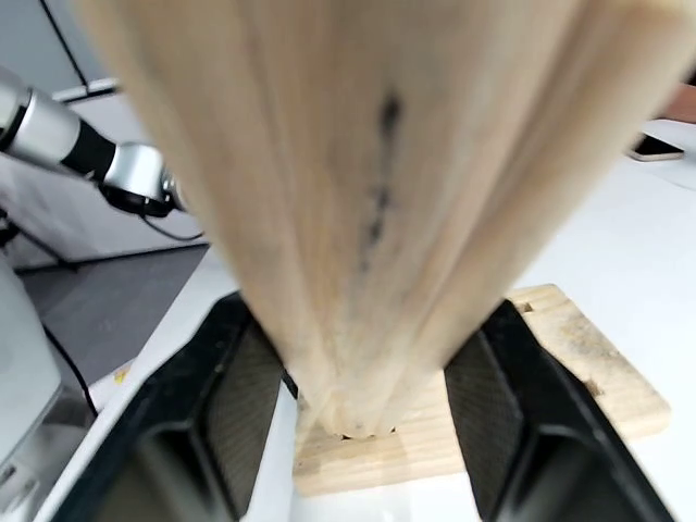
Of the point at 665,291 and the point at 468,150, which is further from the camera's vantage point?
the point at 665,291

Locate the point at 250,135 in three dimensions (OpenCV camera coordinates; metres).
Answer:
(-0.014, -0.019, 0.045)

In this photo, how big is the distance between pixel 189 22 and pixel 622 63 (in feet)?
0.164

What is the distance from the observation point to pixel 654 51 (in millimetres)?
38

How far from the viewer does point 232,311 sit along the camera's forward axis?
67mm

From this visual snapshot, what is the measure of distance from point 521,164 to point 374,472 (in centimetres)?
19.1

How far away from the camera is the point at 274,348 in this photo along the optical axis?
0.076 meters

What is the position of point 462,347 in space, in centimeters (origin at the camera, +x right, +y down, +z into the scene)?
(2.3, 1.4, 6.8)

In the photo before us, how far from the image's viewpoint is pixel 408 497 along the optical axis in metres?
0.198

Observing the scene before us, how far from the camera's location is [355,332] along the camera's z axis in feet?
0.218

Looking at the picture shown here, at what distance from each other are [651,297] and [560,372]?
33.7cm

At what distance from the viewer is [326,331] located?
0.221 feet

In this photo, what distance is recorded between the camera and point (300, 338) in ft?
0.234

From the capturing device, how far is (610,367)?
0.204m

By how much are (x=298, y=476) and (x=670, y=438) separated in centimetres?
23.3

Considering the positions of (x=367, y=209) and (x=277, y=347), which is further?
(x=277, y=347)

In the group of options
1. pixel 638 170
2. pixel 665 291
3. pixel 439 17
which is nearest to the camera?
pixel 439 17

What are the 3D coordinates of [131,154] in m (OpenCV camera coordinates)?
(-0.257, -0.144, 0.384)

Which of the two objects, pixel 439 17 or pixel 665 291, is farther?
pixel 665 291

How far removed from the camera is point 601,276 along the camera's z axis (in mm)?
330

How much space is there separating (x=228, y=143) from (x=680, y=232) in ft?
1.657

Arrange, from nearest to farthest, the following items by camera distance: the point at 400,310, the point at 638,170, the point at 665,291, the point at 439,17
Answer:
the point at 439,17, the point at 400,310, the point at 665,291, the point at 638,170

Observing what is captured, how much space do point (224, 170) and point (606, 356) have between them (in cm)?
25.1
